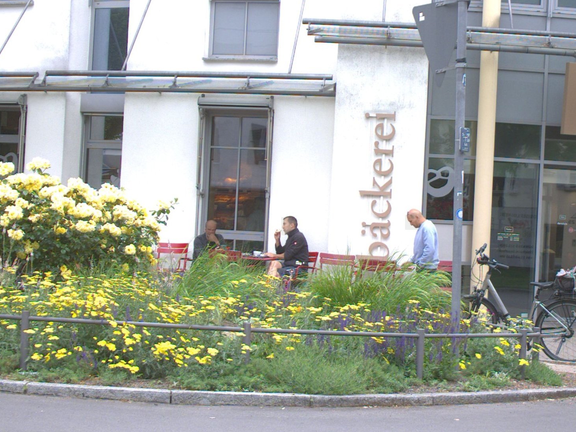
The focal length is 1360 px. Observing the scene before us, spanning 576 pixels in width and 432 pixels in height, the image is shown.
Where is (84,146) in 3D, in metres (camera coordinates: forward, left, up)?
(20.97, 3.13, 1.07)

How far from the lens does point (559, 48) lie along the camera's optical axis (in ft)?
60.6

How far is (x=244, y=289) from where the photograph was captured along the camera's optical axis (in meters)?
12.2

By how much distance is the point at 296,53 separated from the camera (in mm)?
19456

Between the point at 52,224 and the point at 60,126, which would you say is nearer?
the point at 52,224

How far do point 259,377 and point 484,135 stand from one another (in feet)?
33.7

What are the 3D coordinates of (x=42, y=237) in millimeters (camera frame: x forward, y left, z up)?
(12561, 2269, -201)

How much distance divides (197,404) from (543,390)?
313 centimetres

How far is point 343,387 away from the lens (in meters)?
9.84

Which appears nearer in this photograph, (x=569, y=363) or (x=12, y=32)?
(x=569, y=363)

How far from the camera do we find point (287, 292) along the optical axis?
12698mm

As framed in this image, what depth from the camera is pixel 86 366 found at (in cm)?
987

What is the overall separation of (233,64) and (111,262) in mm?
7120

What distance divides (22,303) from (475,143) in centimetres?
994

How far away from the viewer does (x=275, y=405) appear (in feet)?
31.5

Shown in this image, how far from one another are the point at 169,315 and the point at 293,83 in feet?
26.8

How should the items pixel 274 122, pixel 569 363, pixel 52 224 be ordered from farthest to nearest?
pixel 274 122 → pixel 569 363 → pixel 52 224

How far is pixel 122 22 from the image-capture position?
21197 mm

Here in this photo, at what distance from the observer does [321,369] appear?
995 centimetres

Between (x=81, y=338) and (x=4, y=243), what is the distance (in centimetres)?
249

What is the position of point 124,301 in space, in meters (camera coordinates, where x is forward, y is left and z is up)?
(10.70, 1.29, -0.67)

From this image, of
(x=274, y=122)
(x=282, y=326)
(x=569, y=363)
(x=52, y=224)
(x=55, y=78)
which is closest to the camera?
(x=282, y=326)

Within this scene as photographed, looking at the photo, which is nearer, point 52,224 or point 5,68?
point 52,224
